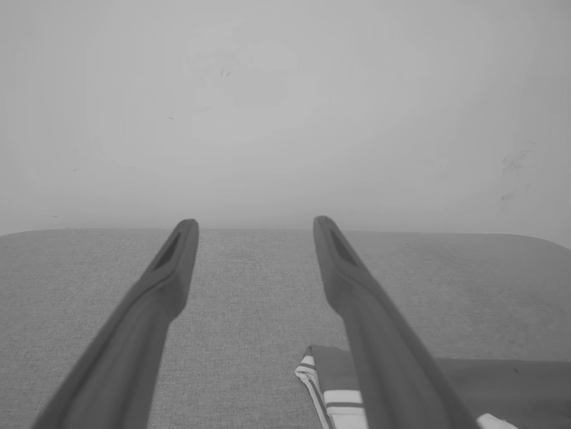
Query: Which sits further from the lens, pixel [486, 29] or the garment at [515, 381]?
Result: Pixel [486, 29] is further away.
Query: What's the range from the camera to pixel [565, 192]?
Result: Close to 32.7 inches.
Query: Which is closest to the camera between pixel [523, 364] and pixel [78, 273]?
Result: That would be pixel [523, 364].
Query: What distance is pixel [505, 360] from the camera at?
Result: Roughly 12.0 inches.
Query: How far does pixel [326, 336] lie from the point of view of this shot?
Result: 12.3 inches, roughly.
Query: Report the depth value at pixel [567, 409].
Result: That's 10.4 inches.
